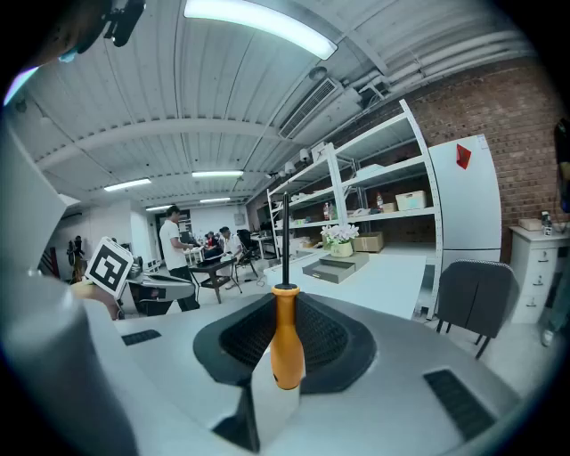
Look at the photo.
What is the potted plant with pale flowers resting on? The potted plant is on the white table in front of the shelves.
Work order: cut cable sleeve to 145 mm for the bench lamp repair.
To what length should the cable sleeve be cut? 145 mm
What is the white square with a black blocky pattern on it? A printed fiducial marker
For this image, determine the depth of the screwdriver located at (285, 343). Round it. About 0.1 metres.
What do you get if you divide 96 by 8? 12
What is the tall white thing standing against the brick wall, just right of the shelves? It looks like a white refrigerator with a red decoration on its door.
